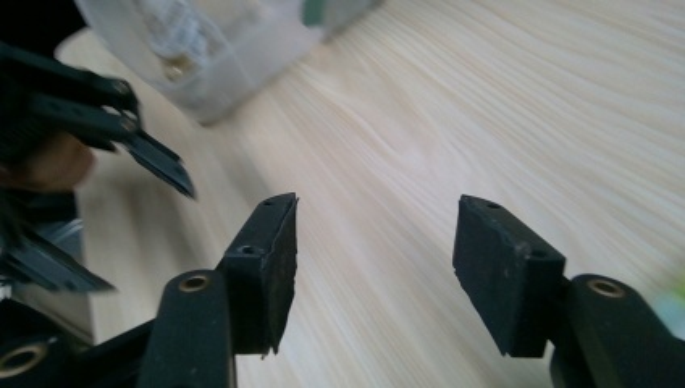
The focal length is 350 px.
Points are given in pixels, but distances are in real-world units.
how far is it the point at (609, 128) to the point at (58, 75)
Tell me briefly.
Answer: That's roughly 304 millimeters.
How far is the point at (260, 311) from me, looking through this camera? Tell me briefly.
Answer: 70 millimeters or so.
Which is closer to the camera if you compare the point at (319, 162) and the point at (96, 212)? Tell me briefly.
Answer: The point at (319, 162) is the nearer one.
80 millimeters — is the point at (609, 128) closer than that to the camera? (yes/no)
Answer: No
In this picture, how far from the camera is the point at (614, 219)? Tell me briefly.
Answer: I'd estimate 177 millimeters.
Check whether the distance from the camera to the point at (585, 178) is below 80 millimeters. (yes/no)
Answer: No
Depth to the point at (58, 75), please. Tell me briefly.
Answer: Maybe 181 millimeters.
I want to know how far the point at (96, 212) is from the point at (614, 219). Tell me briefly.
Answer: About 359 millimeters apart.
